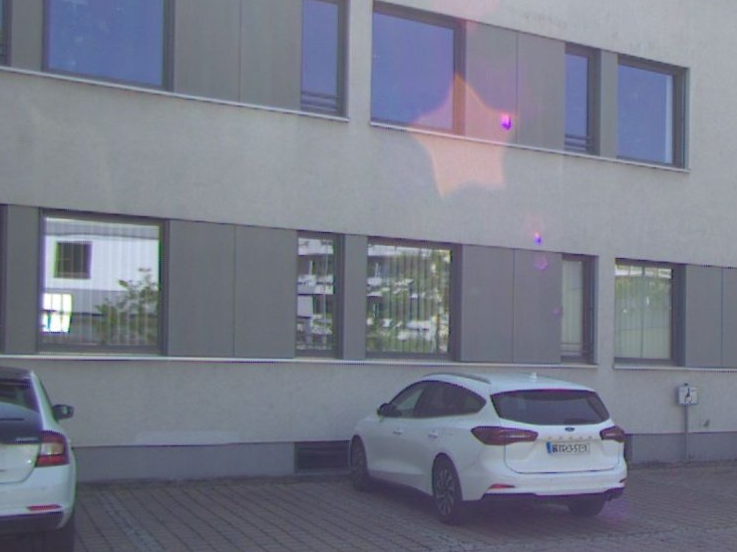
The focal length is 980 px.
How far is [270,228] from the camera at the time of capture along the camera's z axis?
1386 cm

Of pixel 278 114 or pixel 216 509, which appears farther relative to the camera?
pixel 278 114

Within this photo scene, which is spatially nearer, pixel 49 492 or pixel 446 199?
pixel 49 492

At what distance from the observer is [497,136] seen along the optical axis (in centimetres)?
1514

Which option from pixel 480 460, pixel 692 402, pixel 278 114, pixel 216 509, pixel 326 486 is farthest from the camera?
pixel 692 402

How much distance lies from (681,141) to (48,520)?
40.2 ft

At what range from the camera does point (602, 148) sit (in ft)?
52.0

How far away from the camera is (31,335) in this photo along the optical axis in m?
13.0

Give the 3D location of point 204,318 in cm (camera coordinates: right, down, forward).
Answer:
(-205, 55, 1352)

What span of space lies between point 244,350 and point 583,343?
5.48m

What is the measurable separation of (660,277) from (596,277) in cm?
167

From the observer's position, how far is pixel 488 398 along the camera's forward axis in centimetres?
940

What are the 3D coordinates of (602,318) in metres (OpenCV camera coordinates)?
(3.79, 0.64, 15.62)

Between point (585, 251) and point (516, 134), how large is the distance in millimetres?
2172

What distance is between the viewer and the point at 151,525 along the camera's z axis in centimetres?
905

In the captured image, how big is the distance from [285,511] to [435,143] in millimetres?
6629

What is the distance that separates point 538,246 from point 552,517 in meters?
6.51

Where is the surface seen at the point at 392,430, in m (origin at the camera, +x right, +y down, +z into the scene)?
(0.28, 1.65, 10.99)

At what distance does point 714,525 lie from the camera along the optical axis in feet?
29.2

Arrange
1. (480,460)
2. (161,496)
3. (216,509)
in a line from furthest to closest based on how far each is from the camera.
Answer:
1. (161,496)
2. (216,509)
3. (480,460)

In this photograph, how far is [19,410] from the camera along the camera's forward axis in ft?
25.6

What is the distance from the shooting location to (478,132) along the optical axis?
1505cm
